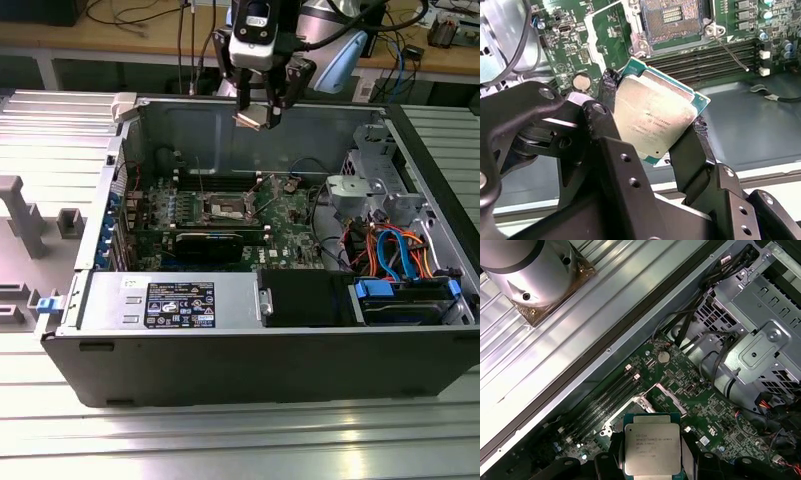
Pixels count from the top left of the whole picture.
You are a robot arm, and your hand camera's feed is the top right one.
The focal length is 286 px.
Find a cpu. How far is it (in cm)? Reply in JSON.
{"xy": [653, 117], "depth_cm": 14.6}
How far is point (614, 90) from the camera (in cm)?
13.8
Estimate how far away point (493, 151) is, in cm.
8.0
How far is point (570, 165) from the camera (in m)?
0.11
